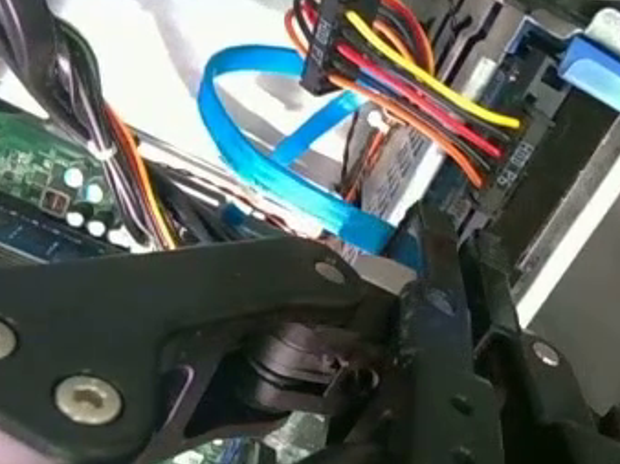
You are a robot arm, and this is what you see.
I need the depth offset of the point at <39, 10> relative to the point at <466, 325>, please. Use cm. Digits only.
8.1
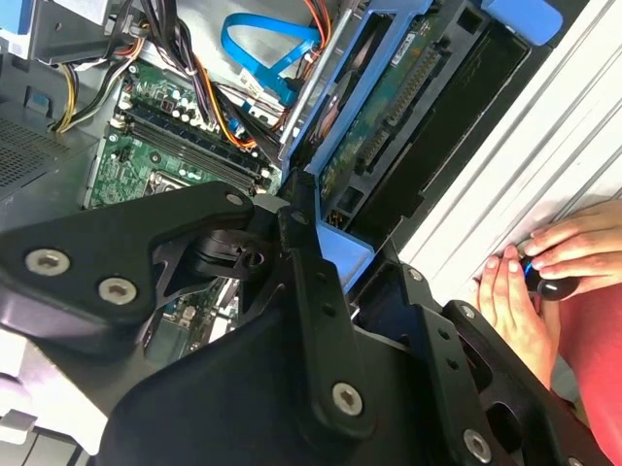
I need the depth offset of the point at <445, 76> relative to the point at <353, 386>, please. Use cm. Digits only.
4.2
